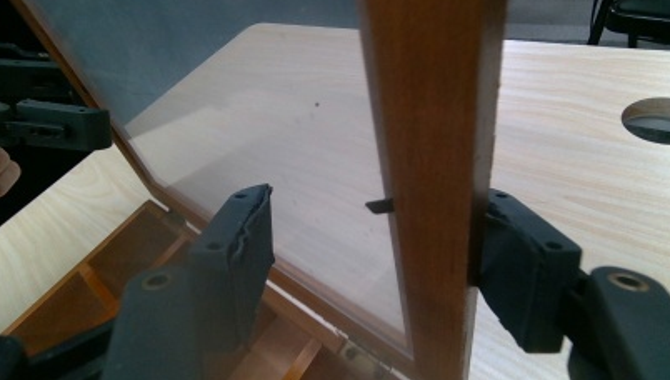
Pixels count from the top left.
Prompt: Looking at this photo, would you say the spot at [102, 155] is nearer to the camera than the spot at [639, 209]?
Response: No.

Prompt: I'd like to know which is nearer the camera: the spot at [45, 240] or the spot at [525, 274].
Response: The spot at [525, 274].

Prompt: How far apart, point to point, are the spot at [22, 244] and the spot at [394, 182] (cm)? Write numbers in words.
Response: Forty-eight centimetres.

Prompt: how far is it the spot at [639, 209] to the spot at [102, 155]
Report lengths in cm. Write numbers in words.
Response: Fifty-five centimetres.

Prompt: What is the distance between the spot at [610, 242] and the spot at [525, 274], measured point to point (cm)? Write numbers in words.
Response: Nineteen centimetres.

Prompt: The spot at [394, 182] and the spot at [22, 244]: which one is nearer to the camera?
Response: The spot at [394, 182].

